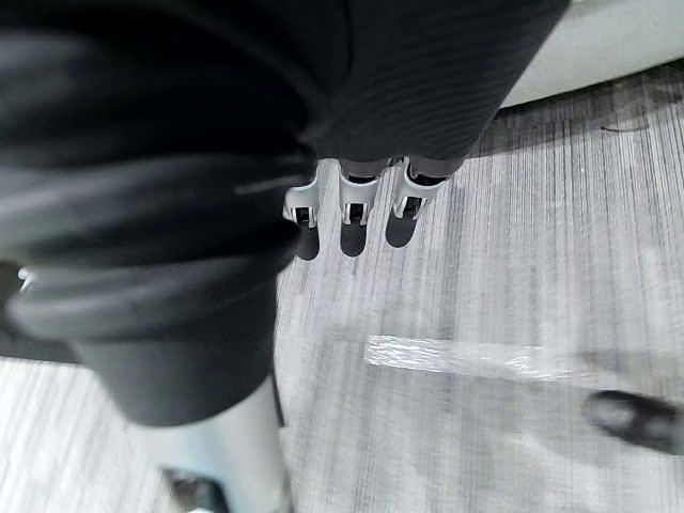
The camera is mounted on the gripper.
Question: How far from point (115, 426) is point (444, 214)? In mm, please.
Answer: 961 mm

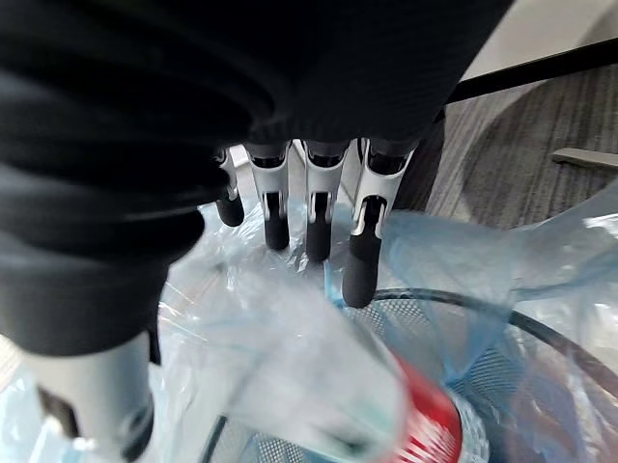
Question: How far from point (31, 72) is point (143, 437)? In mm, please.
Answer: 71 mm

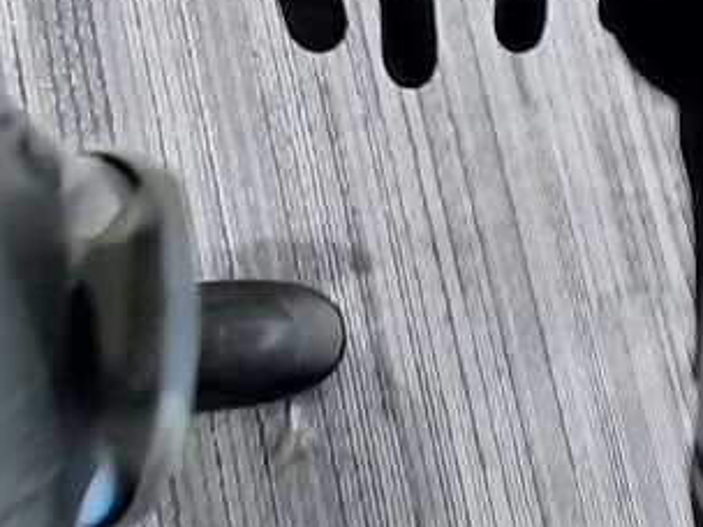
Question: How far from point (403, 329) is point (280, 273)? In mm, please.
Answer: 79 mm

